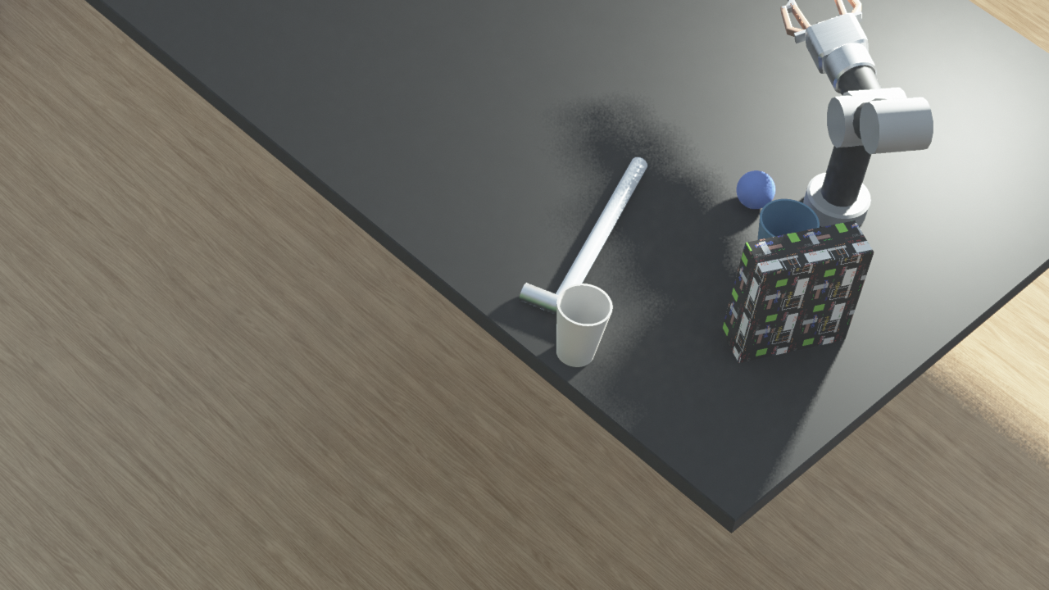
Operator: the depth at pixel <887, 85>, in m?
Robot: 3.65
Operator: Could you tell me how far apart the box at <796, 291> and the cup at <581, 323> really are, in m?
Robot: 0.30
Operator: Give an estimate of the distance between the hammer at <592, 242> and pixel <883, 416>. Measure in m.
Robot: 1.24
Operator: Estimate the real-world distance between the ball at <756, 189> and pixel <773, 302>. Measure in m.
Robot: 0.29
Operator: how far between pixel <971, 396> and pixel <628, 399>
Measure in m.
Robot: 1.45
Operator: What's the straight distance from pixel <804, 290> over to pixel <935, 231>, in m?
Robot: 0.38
